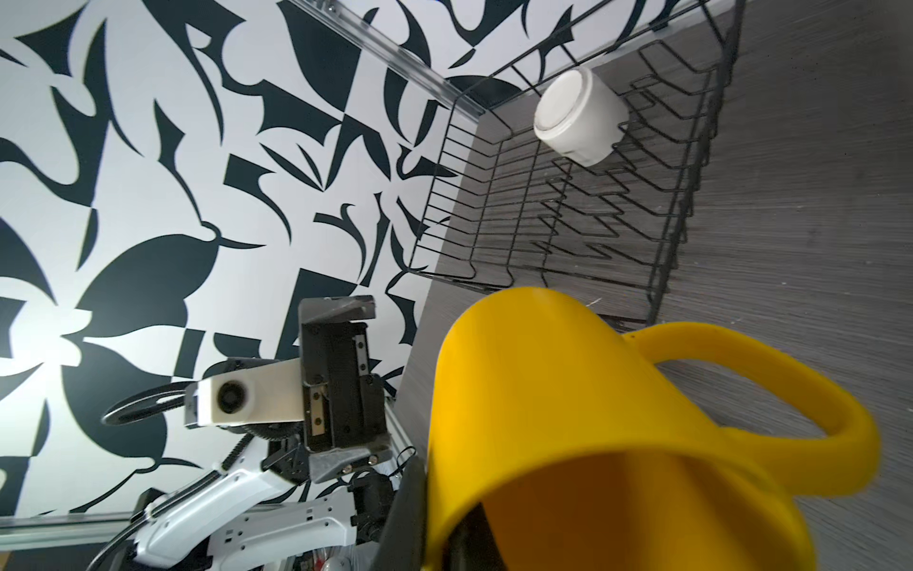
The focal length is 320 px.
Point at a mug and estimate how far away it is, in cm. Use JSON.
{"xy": [581, 112], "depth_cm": 35.5}
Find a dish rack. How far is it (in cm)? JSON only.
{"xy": [528, 219], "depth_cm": 53.4}
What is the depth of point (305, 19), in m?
0.614
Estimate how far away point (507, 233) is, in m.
0.582
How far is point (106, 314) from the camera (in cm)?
55.2
